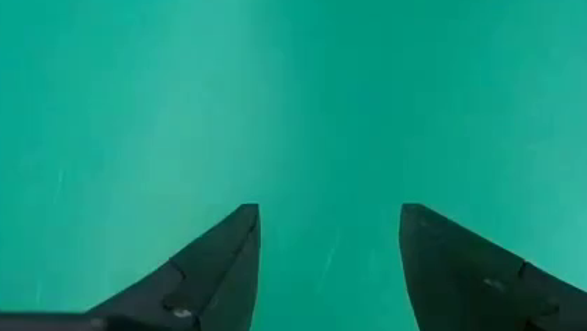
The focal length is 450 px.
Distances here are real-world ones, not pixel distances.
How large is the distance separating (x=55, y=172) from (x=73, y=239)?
0.126 feet

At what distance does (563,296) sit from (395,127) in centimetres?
21.2

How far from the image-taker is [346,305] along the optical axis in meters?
0.246

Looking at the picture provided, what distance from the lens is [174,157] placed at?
9.87 inches

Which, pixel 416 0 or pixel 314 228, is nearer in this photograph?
pixel 314 228

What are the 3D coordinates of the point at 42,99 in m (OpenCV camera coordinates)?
(-0.143, -0.037, 0.248)

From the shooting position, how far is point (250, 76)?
0.873 feet

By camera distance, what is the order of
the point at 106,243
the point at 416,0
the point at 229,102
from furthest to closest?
the point at 416,0 > the point at 229,102 > the point at 106,243

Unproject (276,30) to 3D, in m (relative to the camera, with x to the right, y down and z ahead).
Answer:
(-0.011, -0.083, 0.275)

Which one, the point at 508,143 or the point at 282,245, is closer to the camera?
the point at 282,245

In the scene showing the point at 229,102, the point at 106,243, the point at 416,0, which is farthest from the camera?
the point at 416,0

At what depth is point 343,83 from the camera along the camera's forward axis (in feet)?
0.894

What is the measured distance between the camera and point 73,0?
0.263 metres

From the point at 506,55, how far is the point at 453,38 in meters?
0.036

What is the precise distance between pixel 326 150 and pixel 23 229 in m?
0.171

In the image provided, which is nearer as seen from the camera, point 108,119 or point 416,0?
point 108,119

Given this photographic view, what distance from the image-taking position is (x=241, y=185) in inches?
9.93

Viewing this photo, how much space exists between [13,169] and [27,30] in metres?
0.084

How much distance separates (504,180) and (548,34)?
0.107m

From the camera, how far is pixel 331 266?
9.81 inches

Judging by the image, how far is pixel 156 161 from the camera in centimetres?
24.9

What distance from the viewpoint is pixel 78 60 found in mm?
256

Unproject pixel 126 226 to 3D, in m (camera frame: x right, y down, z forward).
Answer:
(-0.090, 0.033, 0.240)
